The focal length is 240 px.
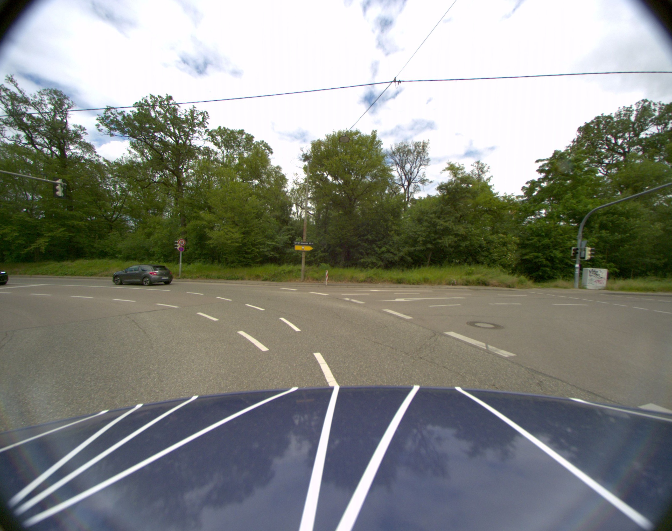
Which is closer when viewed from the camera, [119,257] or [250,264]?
[250,264]

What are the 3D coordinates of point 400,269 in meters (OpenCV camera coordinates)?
(5.79, 0.15, 21.46)

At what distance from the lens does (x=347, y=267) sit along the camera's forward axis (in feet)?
78.5

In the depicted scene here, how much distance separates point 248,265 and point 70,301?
12175 mm

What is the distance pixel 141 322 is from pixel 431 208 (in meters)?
21.7

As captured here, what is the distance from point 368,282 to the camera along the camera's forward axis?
1824 cm

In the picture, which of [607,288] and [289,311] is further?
[607,288]

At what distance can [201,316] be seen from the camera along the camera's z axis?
776cm

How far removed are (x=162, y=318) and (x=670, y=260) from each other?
41.1 metres

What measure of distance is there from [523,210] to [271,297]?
89.3ft

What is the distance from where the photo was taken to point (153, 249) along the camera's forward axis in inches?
1080

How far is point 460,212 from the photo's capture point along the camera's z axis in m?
20.1

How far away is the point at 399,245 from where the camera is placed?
22.0 metres

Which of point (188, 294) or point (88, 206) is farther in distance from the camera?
point (88, 206)

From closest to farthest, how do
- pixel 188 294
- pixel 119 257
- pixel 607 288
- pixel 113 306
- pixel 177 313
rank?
pixel 177 313, pixel 113 306, pixel 188 294, pixel 607 288, pixel 119 257

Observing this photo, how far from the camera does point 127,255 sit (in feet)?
94.9

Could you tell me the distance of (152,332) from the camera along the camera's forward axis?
5.98 m

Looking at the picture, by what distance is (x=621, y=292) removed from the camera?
620 inches

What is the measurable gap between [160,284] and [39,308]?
756 cm

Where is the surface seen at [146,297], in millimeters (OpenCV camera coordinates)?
(-9761, 1480, 12046)

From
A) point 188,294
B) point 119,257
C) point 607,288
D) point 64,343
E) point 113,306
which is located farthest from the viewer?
point 119,257

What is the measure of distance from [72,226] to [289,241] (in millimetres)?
26364

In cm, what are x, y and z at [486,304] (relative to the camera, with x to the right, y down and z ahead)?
(664, 162, 1053)
